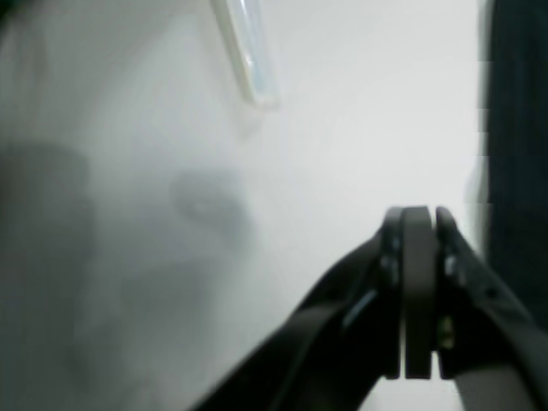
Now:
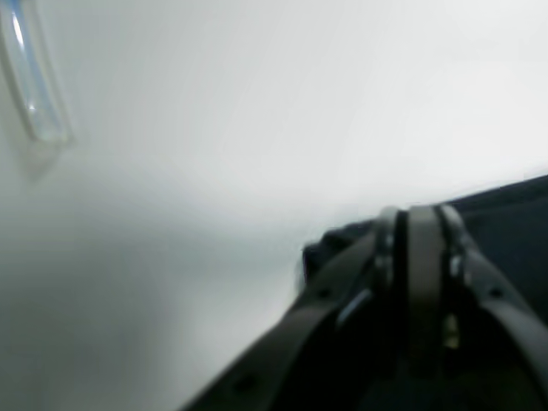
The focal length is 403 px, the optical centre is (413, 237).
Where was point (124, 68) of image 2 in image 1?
[329, 34]
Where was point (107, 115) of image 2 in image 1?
[310, 78]
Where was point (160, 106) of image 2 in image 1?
[359, 74]
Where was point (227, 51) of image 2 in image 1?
[427, 24]
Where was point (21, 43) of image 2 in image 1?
[241, 4]
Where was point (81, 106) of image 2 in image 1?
[288, 68]
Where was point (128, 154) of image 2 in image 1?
[325, 117]
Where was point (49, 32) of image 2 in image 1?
out of view
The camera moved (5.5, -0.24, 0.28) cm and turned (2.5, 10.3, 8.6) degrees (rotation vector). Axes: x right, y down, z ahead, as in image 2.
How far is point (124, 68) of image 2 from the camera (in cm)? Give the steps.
Match in image 1: (329, 34)
Lens distortion: small
Without the rotation = (329, 34) rotated by (-2.5, -10.3, -8.6) degrees = (222, 65)
Shift in x = 222 - 124 = 98 px
Pixels from centre = 222 - 413 = -191 px
Depth = (focal length × move right - pixels from centre × move ahead) / shift = (403 × 5.5 - (-191) × 0.28) / 98 = (2216.5 - (-53.48)) / 98 = 2269.98 / 98 = 23.2 cm
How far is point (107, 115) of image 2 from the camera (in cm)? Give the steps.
Match in image 1: (310, 78)
Lens distortion: small
Without the rotation = (310, 78) rotated by (-2.5, -10.3, -8.6) degrees = (207, 111)
Shift in x = 207 - 107 = 100 px
Pixels from centre = 207 - 413 = -206 px
Depth = (focal length × move right - pixels from centre × move ahead) / shift = (403 × 5.5 - (-206) × 0.28) / 100 = (2216.5 - (-57.68)) / 100 = 2274.18 / 100 = 22.7 cm
